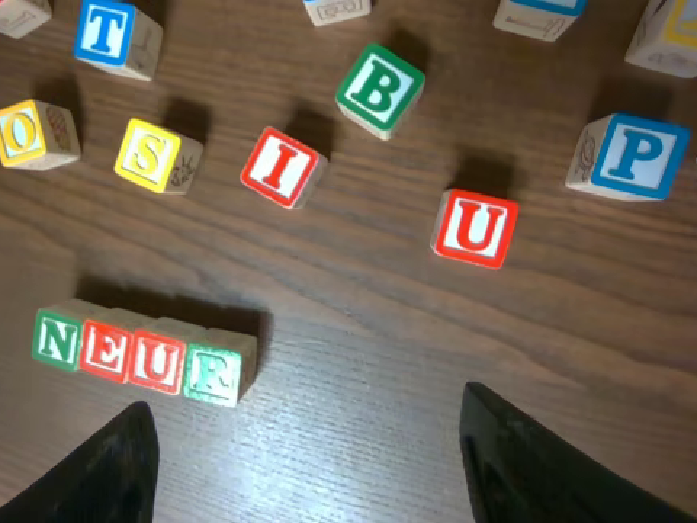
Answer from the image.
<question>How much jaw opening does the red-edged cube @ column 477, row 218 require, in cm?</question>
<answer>3.2cm</answer>
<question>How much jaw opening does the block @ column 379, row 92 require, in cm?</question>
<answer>3.1cm</answer>
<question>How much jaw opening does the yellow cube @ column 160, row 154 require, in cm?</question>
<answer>3.8cm</answer>
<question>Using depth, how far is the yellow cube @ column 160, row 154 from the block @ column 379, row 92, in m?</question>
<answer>0.110m</answer>
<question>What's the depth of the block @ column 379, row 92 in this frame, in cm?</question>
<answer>21.0cm</answer>
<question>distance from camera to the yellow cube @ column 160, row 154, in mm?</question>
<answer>235mm</answer>
